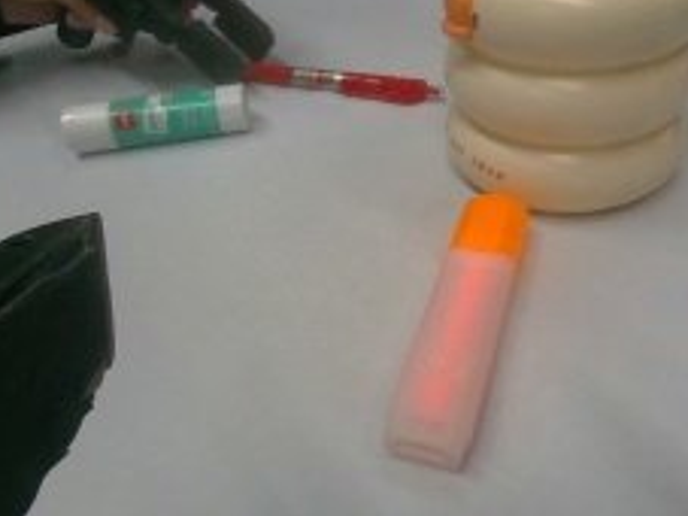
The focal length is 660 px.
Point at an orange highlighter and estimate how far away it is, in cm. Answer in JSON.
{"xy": [431, 420], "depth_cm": 18.6}
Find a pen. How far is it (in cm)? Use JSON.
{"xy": [401, 89], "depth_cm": 36.8}
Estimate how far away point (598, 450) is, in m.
0.189
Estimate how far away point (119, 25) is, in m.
0.372
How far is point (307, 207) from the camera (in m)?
0.298
